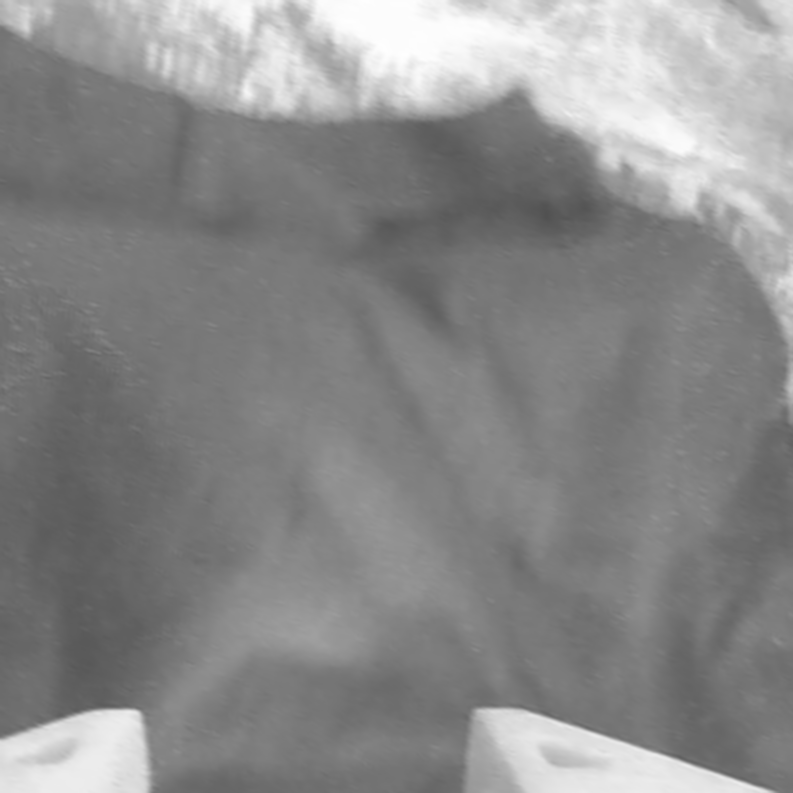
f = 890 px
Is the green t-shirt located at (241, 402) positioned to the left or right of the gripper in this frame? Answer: Left
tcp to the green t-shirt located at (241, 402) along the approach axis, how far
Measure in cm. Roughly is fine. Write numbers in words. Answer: Eight centimetres
